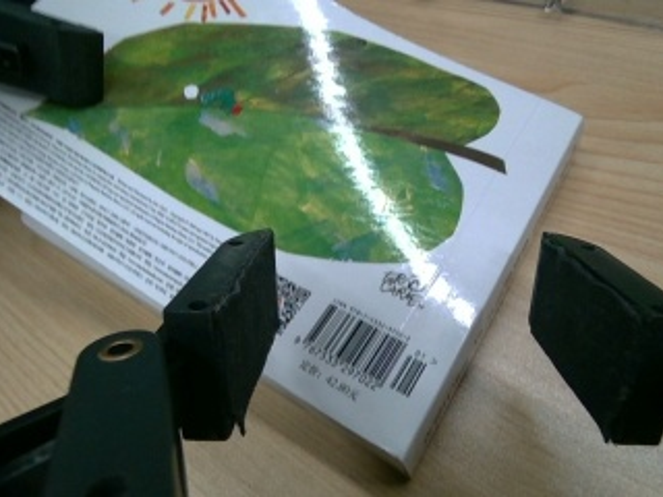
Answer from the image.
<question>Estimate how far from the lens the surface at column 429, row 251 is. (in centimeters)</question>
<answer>12.9 centimeters</answer>
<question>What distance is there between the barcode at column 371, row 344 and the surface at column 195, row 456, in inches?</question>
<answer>2.1 inches</answer>
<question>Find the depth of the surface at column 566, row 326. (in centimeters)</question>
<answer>7.7 centimeters</answer>
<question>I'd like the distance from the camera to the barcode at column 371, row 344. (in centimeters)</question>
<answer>11.7 centimeters</answer>
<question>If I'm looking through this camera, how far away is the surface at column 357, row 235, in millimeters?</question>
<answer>136 millimeters</answer>
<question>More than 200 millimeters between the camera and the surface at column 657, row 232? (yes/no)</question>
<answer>no</answer>
